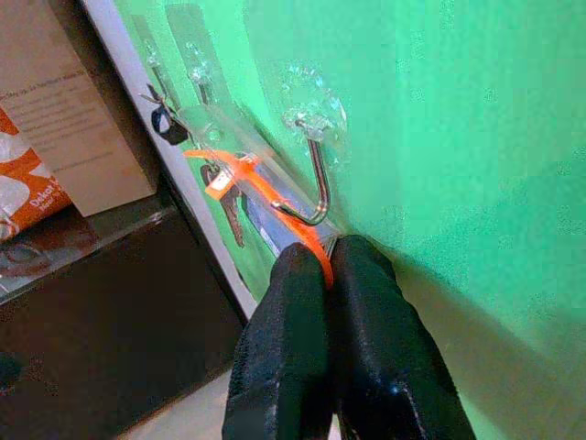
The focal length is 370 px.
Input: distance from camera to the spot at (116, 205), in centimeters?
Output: Close to 81.2 cm.
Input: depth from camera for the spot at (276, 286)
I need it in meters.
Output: 0.075 m or so.
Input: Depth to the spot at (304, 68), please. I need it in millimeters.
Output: Depth: 85 mm.
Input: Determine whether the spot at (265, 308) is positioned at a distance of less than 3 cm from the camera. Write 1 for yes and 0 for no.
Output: 0
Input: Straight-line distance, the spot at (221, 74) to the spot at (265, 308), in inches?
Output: It's about 4.0 in.
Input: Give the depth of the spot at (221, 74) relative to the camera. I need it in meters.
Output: Maybe 0.139 m.
